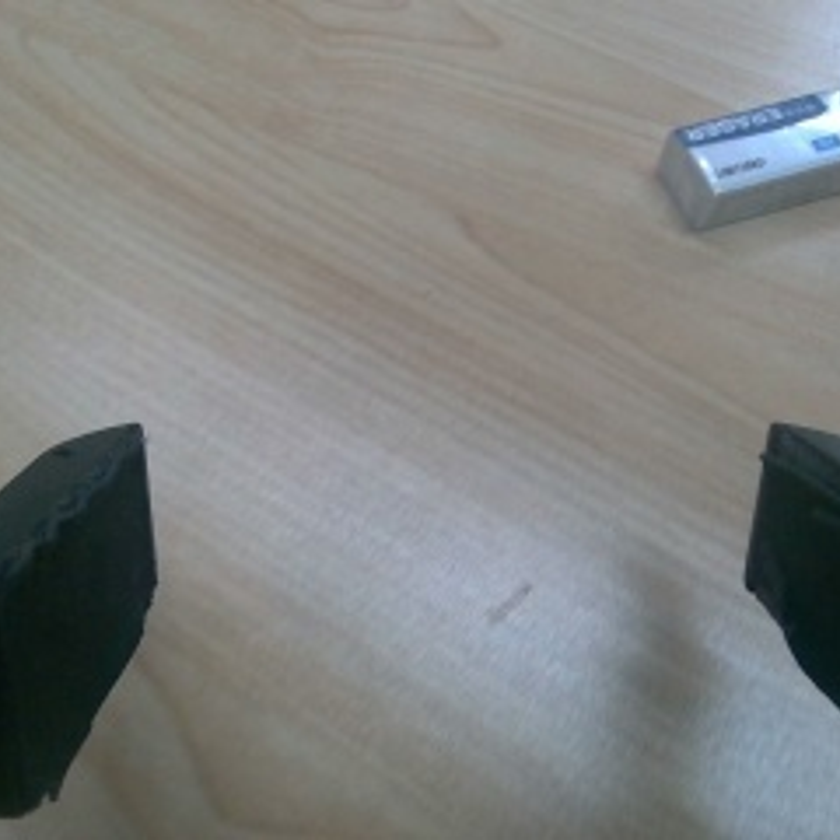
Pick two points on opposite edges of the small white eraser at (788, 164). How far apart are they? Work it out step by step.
Actual size ≈ 2.0 cm
Endpoints: (772, 105), (799, 203)
Apparent size = √((799 − 772)² + (203 − 105)²) = 102 px
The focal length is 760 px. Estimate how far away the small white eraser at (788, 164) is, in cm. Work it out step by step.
Depth = focal length × actual size ÷ apparent size = 760 × 2.0 ÷ 102 = 14.9 cm
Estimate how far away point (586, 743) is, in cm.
11.0
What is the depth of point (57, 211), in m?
0.156
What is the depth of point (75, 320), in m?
0.144
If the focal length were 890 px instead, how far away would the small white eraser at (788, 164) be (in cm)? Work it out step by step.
Depth = focal length × actual size ÷ apparent size = 890 × 2.0 ÷ 102 = 17.5 cm
